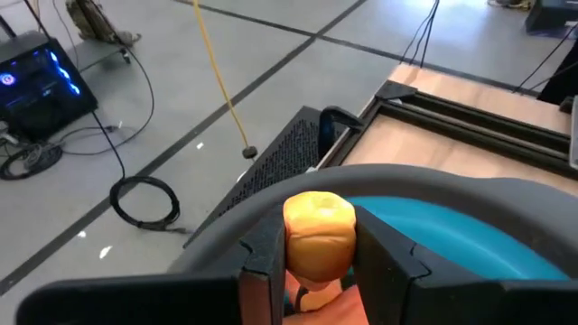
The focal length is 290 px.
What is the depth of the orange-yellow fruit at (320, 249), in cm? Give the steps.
True size ≈ 3.1 cm
Endpoints: (318, 191), (322, 283)
Size in pixels = sqrt((322 - 318)^2 + (283 - 191)^2) = 92 px
Distance = focal length * true size / size in pixels = 290 * 3.1 / 92 = 9.8 cm
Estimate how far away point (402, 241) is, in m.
0.076
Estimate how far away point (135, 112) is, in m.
2.016
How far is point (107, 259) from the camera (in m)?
1.307
